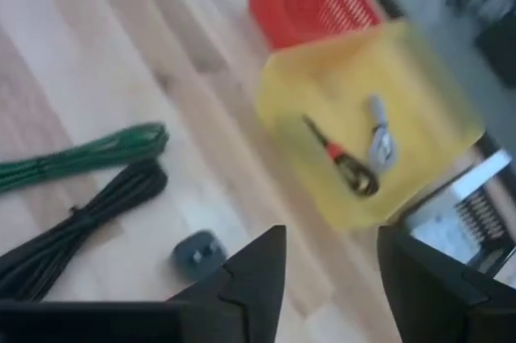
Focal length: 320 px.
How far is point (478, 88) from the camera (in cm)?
236.4
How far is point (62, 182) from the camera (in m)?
0.25
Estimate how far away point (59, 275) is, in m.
0.22
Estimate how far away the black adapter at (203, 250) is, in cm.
22.6
